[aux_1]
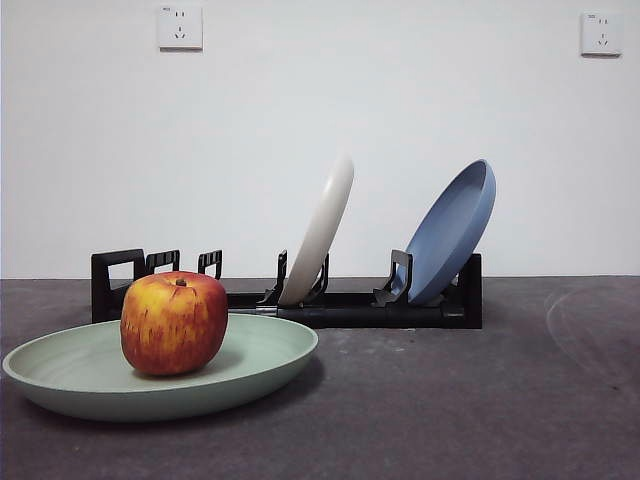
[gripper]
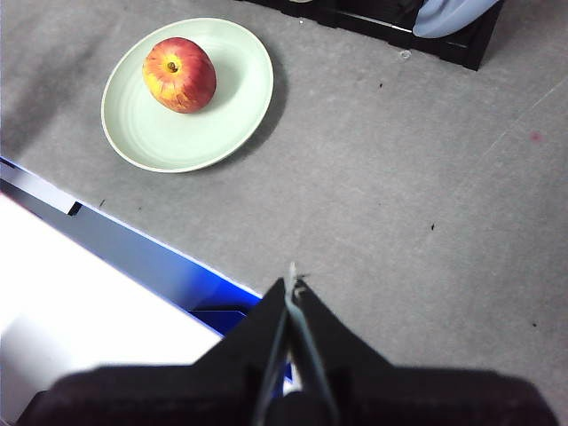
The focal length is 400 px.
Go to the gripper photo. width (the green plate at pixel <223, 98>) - 199 mm
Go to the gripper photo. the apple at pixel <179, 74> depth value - 403 mm
